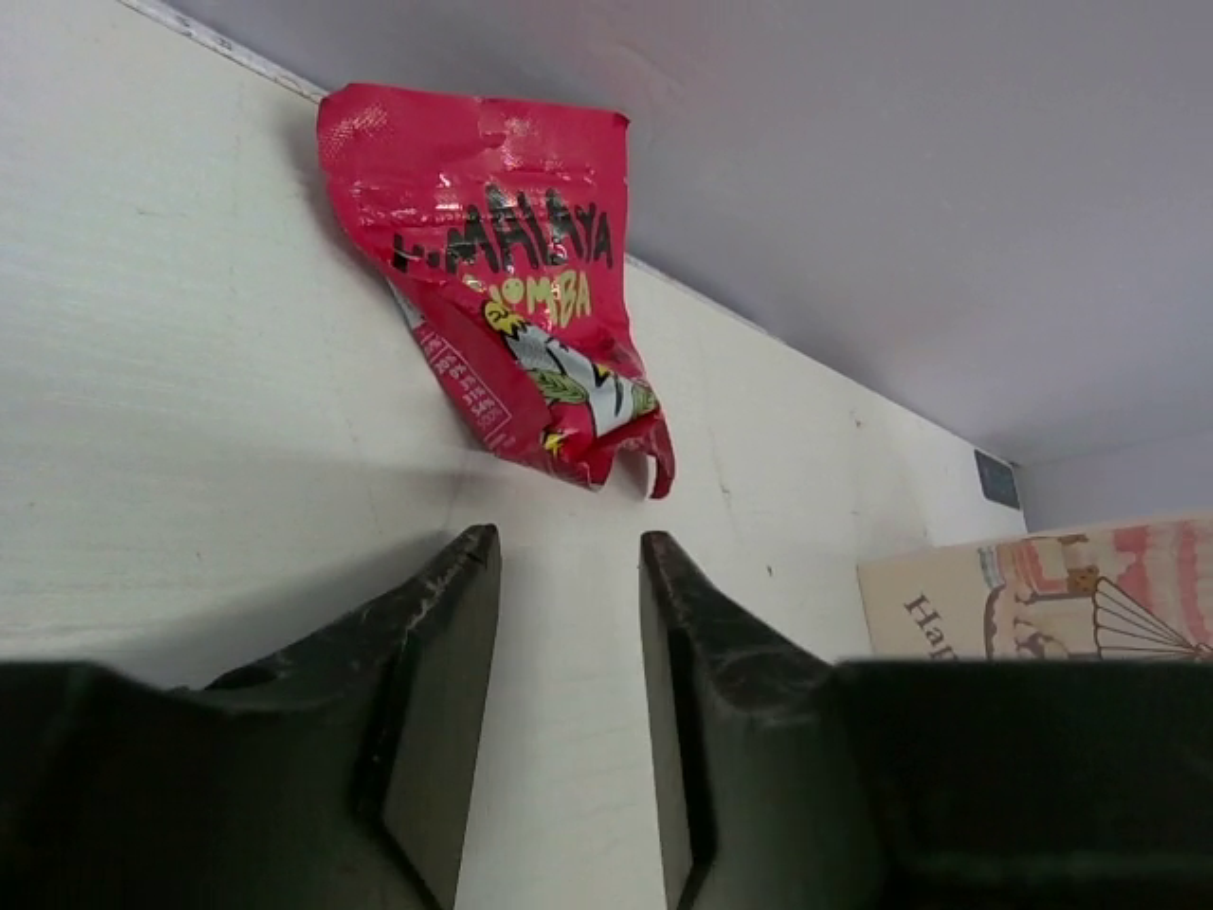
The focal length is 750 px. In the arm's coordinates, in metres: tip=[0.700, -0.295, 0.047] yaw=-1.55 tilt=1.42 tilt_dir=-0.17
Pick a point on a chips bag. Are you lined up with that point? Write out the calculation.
Chips bag: at (486, 203)
Spot straight below the gripper: (512, 561)
Error right in the picture ≈ -0.030 m
Error up in the picture ≈ 0.069 m
Picture right, in the arm's axes = (cos(yaw), sin(yaw)) = (cos(-1.55), sin(-1.55)) = (0.021, -1.000)
Picture up, in the arm's axes = (-sin(yaw), cos(yaw)) = (1.000, 0.021)
Move = error right × picture right + error up × picture up = -0.030 × (0.021, -1.000) + 0.069 × (1.000, 0.021) = (0.068, 0.031) m
New position = tip + move = (0.700, -0.295) + (0.068, 0.031) = (0.768, -0.264) m
Length of the move = √(0.068² + 0.031²) = 0.075 m
Lined up (within 0.02 m)? 0.075 ≥ 0.02, so no
